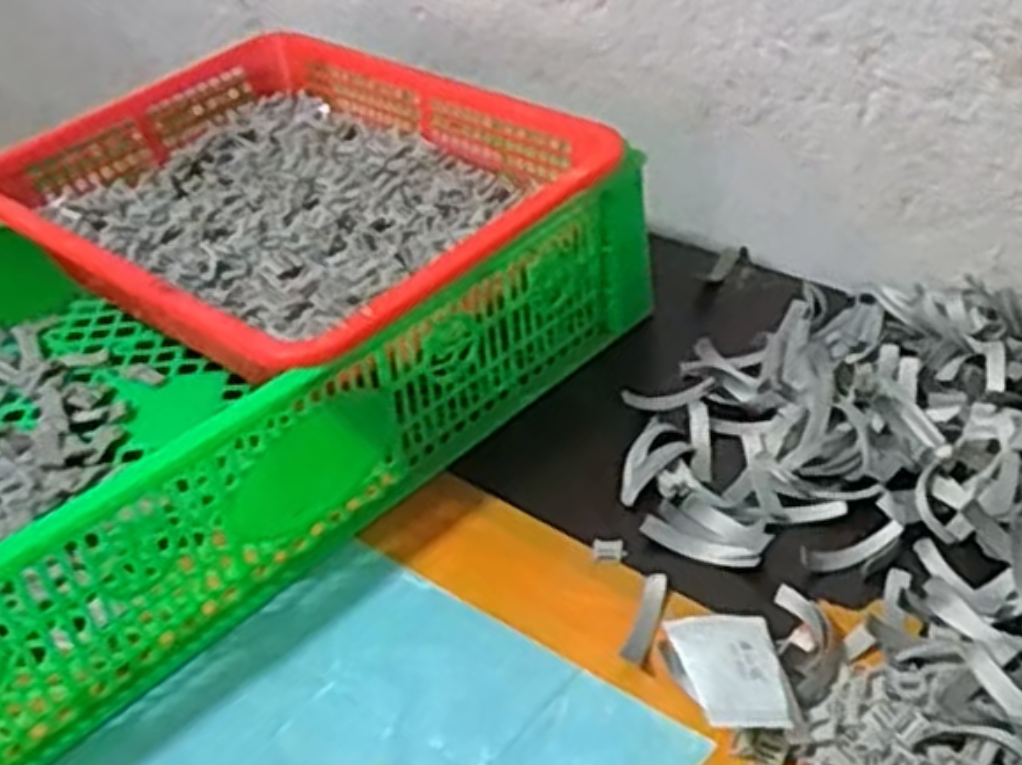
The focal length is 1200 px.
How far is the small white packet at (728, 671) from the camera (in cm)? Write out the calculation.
Edge pixels: (662, 624), (793, 727)
Actual size ≈ 6.3 cm
Apparent size = √((793 - 662)² + (727 - 624)²) = 167 px
Depth = focal length · actual size / apparent size = 1200 · 6.3 / 167 = 45.3 cm
